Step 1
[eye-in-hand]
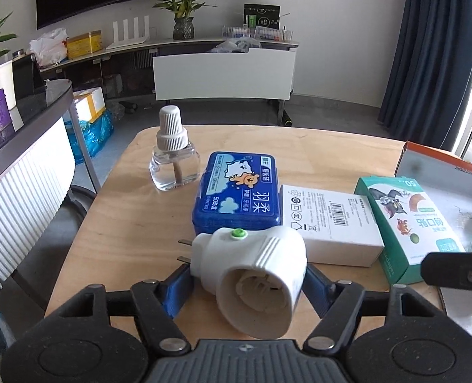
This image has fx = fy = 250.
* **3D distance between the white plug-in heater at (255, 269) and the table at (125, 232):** 132 millimeters.
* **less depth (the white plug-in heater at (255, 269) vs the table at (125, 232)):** The white plug-in heater.
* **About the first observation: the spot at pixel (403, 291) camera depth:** 75 millimeters.
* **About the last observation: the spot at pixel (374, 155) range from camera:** 301 millimeters.
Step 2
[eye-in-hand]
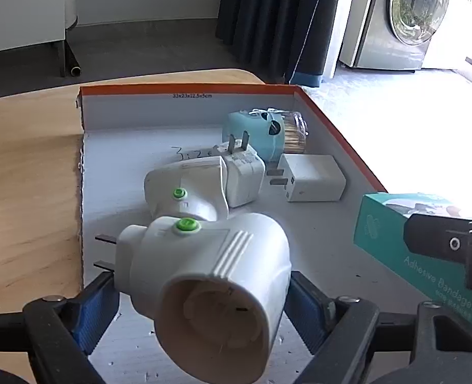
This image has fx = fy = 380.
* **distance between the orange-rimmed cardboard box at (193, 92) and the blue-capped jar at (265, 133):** 88 millimeters.
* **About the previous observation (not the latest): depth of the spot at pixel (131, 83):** 1165 millimeters.
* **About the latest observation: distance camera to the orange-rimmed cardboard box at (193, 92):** 361 millimeters.
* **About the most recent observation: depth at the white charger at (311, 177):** 309 millimeters.
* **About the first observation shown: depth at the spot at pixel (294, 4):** 1083 millimeters.
